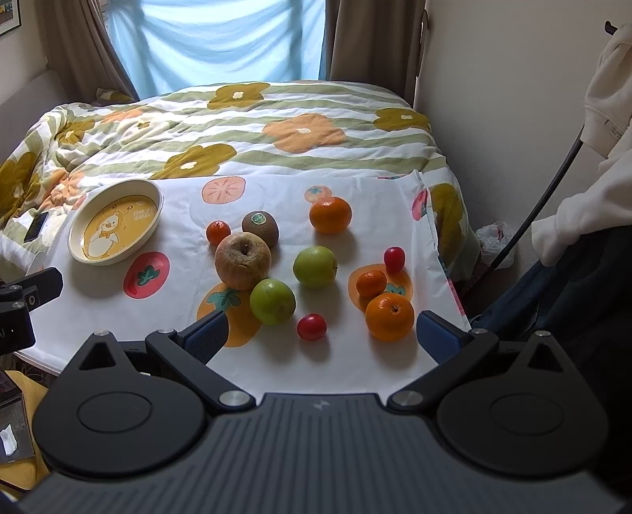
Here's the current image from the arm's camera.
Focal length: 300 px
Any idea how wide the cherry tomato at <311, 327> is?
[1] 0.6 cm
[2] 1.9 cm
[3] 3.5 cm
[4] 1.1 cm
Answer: [3]
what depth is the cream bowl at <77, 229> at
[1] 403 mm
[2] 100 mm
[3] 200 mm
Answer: [1]
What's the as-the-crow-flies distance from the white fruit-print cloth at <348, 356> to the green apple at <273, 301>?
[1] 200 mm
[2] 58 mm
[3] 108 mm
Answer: [3]
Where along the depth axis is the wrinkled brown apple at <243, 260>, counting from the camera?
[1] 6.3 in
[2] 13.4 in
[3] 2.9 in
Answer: [2]
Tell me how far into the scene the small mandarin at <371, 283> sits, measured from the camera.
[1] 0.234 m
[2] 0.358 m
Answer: [2]
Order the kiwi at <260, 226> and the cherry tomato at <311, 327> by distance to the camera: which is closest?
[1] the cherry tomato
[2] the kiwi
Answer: [1]
